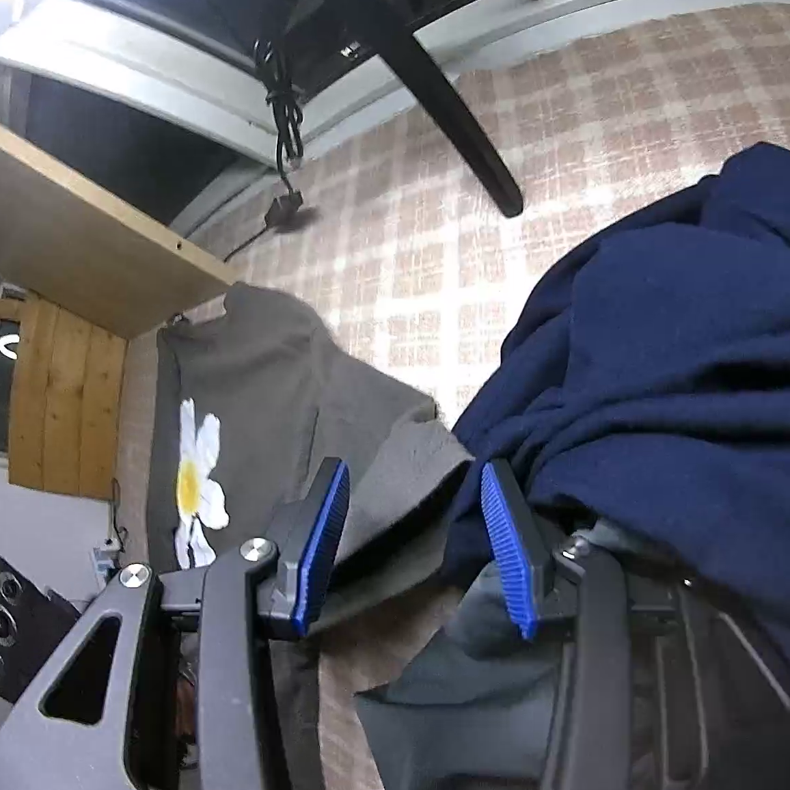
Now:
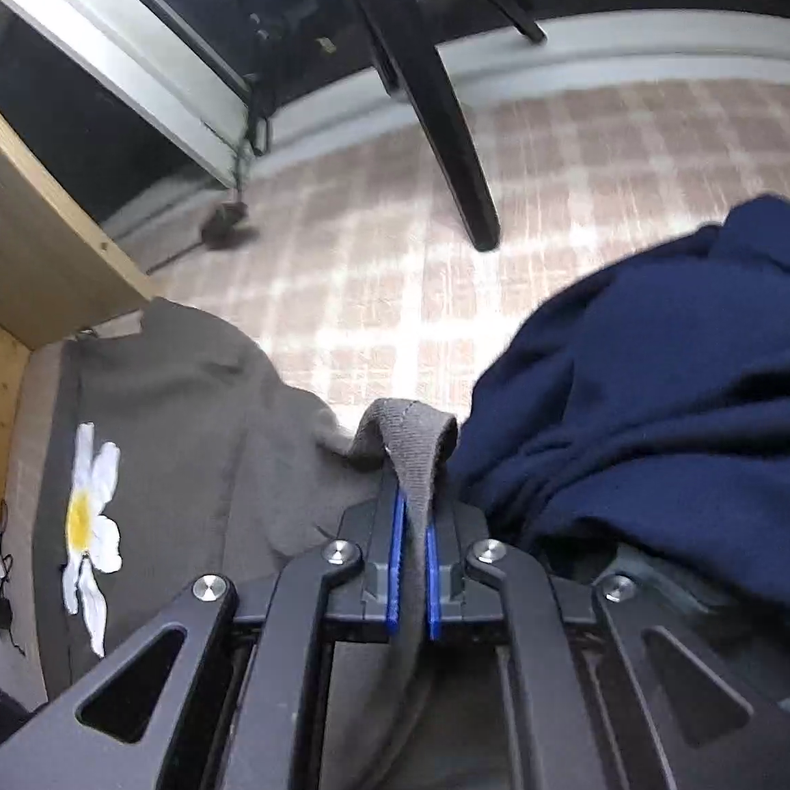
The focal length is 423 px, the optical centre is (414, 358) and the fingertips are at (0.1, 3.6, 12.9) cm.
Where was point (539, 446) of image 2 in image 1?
[541, 399]
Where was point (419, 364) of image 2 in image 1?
[460, 326]
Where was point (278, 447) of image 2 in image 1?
[340, 408]
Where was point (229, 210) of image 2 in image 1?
[284, 199]
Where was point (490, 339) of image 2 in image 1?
[517, 300]
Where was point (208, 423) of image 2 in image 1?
[292, 389]
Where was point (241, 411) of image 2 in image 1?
[318, 376]
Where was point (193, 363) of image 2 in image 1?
[277, 337]
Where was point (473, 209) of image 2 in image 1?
[490, 178]
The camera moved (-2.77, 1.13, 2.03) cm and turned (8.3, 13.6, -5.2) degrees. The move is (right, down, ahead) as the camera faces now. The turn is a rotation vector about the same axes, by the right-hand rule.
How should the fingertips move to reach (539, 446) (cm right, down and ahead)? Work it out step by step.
Match in image 1: (541, 399)
Lens distortion: small
Without the rotation = (541, 399) rotated by (-8.3, -13.6, 5.2) degrees = (432, 466)
Parallax in x = 432 - 539 = -107 px
Pixels from centre = 432 - 414 = 18 px
Depth = (focal length × move right - pixels from centre × move ahead) / parallax = (423 × (-2.77) - 18 × 2.03) / (-107) = (-1171.71 - 36.54) / (-107) = -1208.25 / (-107) = 11.3 cm
Right of the camera ≈ 3.5 cm
Down from the camera ≈ 2.5 cm
From the fingertips = (right, down, depth) - fingertips = (3.5, 2.5, 11.3) - (0.1, 3.6, 12.9) = (3.4, -1.1, -1.6) cm
Between the fingers? maybe
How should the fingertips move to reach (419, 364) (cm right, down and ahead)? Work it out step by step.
Match in image 1: (460, 326)
Lens distortion: small
Without the rotation = (460, 326) rotated by (-8.3, -13.6, 5.2) degrees = (359, 387)
Parallax in x = 359 - 419 = -60 px
Pixels from centre = 359 - 414 = -55 px
Depth = (focal length × move right - pixels from centre × move ahead) / parallax = (423 × (-2.77) - (-55) × 2.03) / (-60) = (-1171.71 - (-111.65)) / (-60) = -1060.06 / (-60) = 17.7 cm
Right of the camera = (x - centre x) × depth / focal length = (419 - 414) × 17.7 / 423 = 0.2 cm
Down from the camera = (y - centre y) × depth / focal length = (364 - 358) × 17.7 / 423 = 0.3 cm
From the fingertips = (right, down, depth) - fingertips = (0.2, 0.3, 17.7) - (0.1, 3.6, 12.9) = (0.1, -3.3, 4.8) cm
Between the fingers? no
